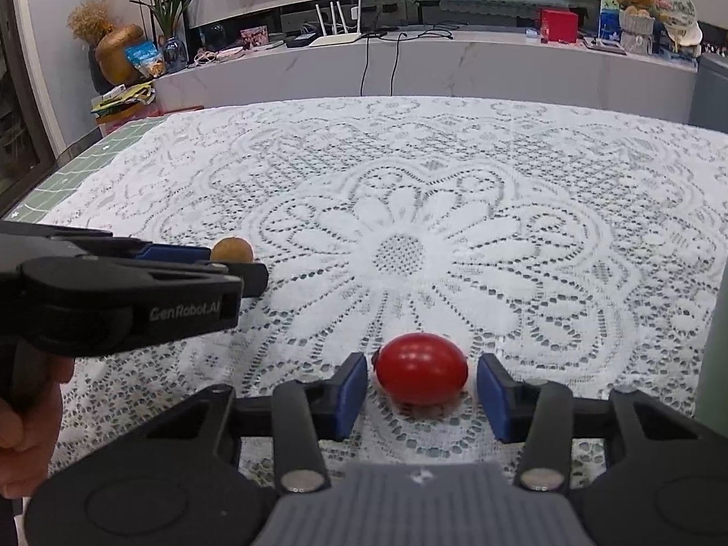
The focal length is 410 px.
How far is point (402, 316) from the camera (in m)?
0.197
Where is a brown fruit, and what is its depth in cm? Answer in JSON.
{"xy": [234, 249], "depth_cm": 21.4}
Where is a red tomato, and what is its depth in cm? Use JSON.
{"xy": [422, 370], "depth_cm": 13.5}
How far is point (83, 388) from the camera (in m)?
0.162
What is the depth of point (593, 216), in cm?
25.5
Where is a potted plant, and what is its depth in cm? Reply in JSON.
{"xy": [167, 6], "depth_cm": 145.2}
